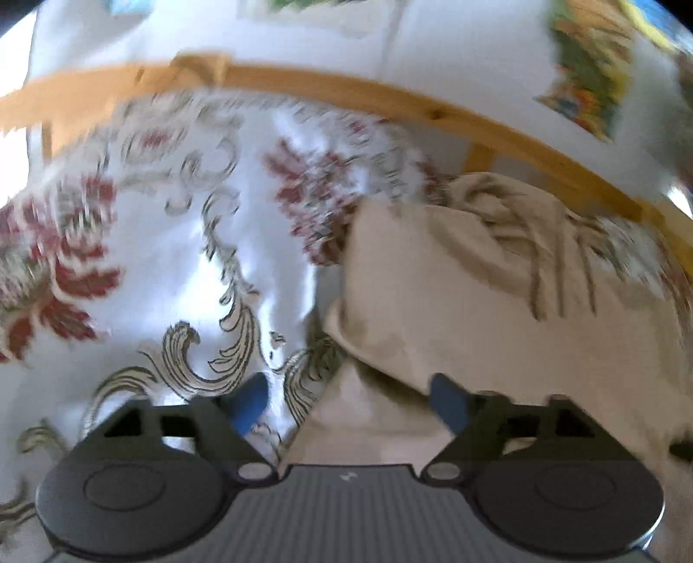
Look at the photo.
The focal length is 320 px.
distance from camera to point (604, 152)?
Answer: 0.529 meters.
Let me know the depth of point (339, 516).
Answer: 0.047 meters.
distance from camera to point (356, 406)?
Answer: 0.191 meters.
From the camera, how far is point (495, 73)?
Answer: 0.467 meters.
